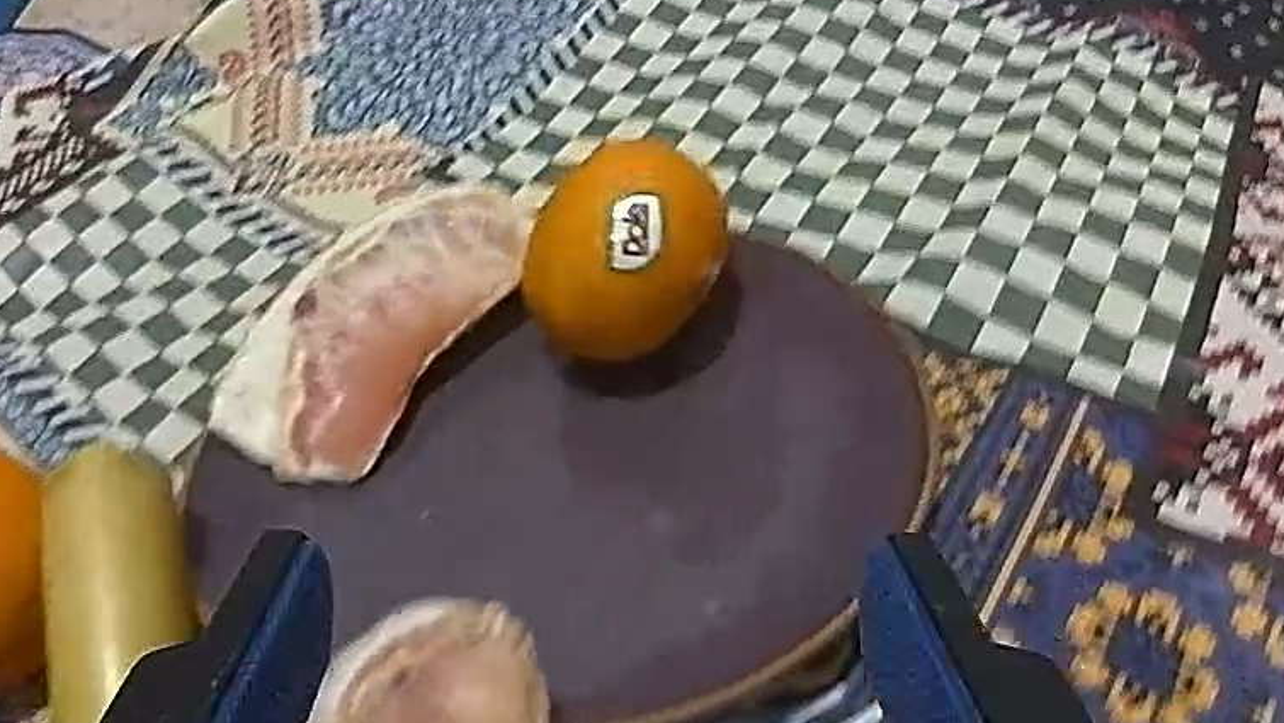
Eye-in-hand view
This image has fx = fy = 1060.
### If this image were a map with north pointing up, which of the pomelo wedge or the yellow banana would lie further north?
The pomelo wedge.

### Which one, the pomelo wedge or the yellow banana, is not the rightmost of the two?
The yellow banana.

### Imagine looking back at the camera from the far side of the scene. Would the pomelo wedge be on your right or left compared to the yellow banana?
Left.

